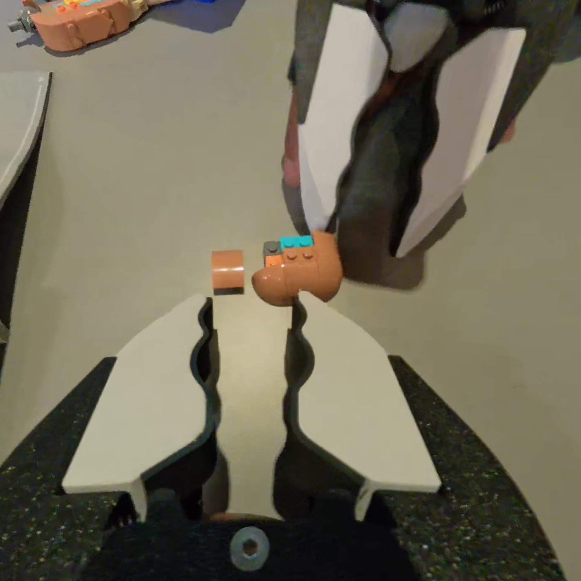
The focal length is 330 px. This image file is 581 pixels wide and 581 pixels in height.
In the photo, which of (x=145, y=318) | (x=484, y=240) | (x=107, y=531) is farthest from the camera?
(x=484, y=240)

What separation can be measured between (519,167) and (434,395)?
0.202 m

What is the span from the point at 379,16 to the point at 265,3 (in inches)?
6.71

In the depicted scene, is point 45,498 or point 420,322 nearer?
point 45,498

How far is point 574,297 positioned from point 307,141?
6.34 inches

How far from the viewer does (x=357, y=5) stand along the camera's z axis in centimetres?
14.2

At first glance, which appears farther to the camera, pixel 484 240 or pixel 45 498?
pixel 484 240

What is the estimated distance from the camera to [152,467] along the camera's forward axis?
0.059 m

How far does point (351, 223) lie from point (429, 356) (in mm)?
82

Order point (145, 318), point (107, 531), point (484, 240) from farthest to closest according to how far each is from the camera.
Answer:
1. point (484, 240)
2. point (145, 318)
3. point (107, 531)

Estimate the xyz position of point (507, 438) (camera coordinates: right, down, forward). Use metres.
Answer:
(0.097, 0.069, 0.157)

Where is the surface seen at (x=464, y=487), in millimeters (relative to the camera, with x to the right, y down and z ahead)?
(32, 37, 63)

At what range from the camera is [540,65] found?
0.148m

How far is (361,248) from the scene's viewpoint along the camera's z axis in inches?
7.52

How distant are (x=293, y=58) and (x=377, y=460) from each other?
265mm

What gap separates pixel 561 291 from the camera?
19.4 centimetres

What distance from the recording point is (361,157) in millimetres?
218

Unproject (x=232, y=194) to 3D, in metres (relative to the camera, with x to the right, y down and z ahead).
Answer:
(-0.035, -0.054, 0.196)

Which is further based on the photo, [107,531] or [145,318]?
[145,318]

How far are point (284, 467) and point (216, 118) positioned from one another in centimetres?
20.7

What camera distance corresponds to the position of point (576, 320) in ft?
0.617

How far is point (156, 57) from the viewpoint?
0.236 m

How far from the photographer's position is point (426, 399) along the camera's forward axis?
0.270ft
